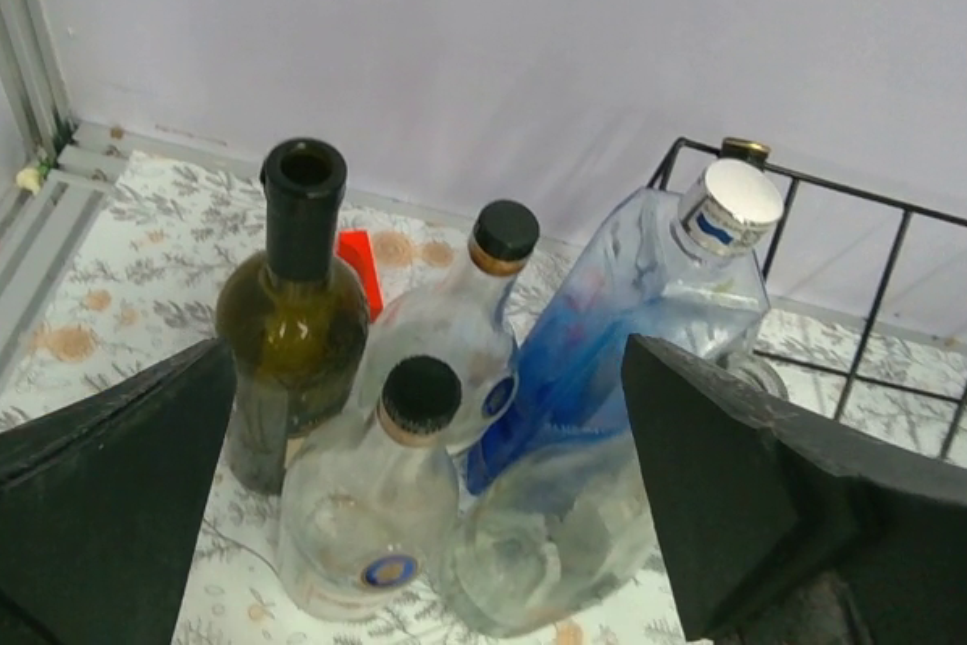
(1) open gripper how much for the black cap at x=508, y=225?
Solution: The real width of the black cap at x=508, y=225 is roughly 27 mm.
(2) Tell me the distance from the camera to the black cap at x=508, y=225.
Solution: The black cap at x=508, y=225 appears at a camera distance of 305 mm.
(3) What distance separates the bottle at x=371, y=490 from the camera?
Solution: From the lens, the bottle at x=371, y=490 is about 300 mm away.
